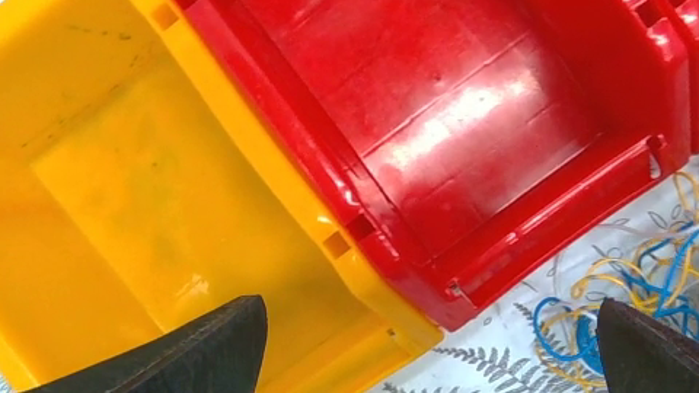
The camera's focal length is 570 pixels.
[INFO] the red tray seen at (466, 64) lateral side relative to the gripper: right
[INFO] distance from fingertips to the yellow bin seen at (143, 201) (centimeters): 17.2
